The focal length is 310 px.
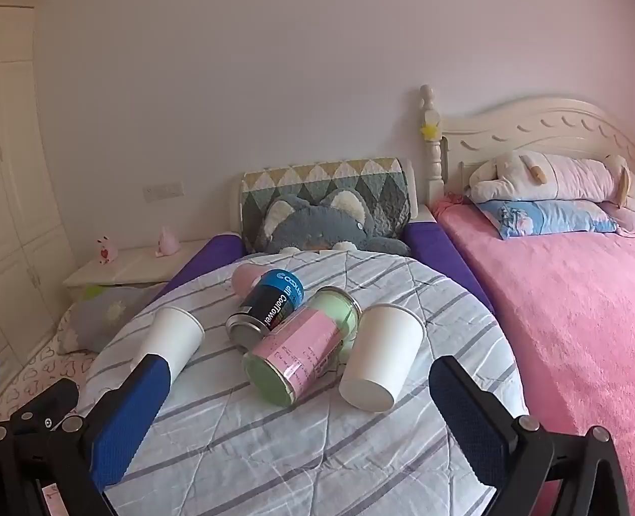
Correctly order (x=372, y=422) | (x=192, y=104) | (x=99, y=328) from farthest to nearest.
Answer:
(x=192, y=104) > (x=99, y=328) > (x=372, y=422)

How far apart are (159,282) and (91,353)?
0.444 meters

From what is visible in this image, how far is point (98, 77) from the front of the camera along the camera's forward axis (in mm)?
1168

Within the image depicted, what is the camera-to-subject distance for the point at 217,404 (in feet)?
0.938

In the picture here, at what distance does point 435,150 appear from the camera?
1.186 metres

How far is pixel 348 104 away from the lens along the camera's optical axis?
1.188m

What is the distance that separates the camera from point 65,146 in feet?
4.395

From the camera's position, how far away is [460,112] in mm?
1141

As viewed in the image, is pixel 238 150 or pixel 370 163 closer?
pixel 370 163

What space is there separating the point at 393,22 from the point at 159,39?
42.52 inches

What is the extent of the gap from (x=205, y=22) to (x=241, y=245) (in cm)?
106.7

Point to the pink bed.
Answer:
[596, 328]

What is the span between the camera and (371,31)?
3.389ft

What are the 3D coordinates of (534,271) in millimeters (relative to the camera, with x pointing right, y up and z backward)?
(591, -30, -696)

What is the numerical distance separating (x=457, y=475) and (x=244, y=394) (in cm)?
22.5

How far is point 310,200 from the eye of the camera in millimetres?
1182

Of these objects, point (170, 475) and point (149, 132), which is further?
point (149, 132)

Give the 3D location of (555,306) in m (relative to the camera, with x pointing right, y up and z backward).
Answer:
(0.552, -0.103, -0.554)
